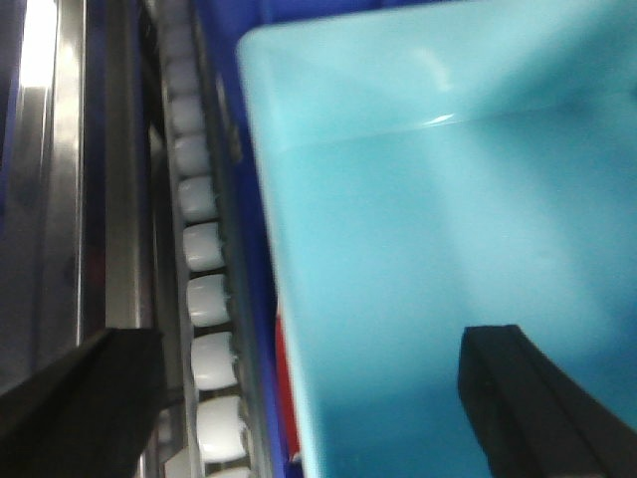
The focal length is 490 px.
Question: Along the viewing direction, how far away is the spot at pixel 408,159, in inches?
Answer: ~12.6 in

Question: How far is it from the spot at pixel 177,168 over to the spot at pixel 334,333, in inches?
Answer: ~6.5 in

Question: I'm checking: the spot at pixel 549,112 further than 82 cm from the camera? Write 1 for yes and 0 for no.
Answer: 0

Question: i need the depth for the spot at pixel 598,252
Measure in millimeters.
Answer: ~296 mm

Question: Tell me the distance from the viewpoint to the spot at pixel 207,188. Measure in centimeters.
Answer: ~33.6 cm

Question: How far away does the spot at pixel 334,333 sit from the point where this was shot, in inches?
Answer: ~10.9 in

